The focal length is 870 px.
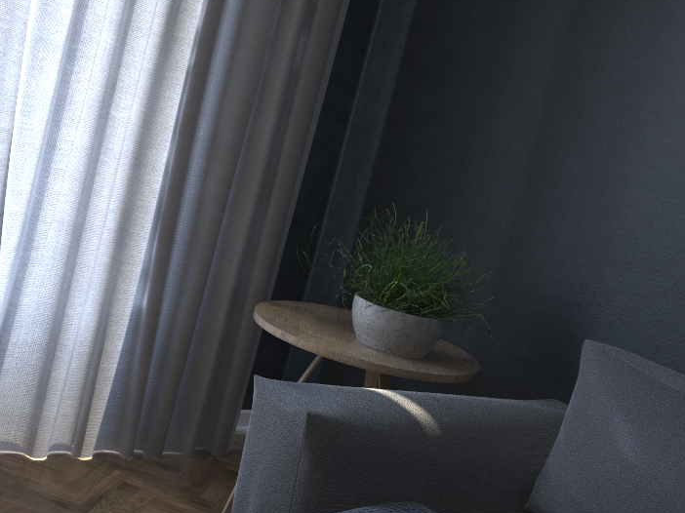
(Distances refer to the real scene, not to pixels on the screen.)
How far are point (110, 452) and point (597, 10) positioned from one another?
1.88 meters

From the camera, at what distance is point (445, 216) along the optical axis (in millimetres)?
2602

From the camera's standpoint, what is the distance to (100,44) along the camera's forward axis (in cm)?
231

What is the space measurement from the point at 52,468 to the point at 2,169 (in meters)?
0.84

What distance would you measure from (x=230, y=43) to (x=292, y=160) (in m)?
0.40

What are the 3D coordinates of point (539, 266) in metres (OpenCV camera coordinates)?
(0.52, 0.03, 2.29)

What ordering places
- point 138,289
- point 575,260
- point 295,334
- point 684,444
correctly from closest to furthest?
point 684,444 → point 295,334 → point 575,260 → point 138,289

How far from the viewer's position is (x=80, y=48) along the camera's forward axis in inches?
88.0

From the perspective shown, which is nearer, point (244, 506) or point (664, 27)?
point (244, 506)

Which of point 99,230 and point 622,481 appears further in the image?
point 99,230

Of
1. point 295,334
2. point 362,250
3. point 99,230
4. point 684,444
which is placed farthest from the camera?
point 362,250

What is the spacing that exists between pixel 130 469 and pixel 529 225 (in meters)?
1.34

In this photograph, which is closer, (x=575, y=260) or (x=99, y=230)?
(x=575, y=260)

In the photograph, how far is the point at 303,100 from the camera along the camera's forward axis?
105 inches

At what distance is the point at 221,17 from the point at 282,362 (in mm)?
1271

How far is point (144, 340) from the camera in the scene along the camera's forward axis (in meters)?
2.55

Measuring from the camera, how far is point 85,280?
7.89ft

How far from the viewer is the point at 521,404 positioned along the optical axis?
1.94 m

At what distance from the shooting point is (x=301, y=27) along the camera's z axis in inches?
102

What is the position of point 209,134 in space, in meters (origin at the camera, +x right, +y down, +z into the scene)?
(-0.39, -0.36, 2.56)

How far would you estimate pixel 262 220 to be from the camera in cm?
273

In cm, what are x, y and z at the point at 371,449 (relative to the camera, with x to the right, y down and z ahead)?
(5, 35, 158)

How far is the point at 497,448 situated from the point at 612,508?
0.27 meters
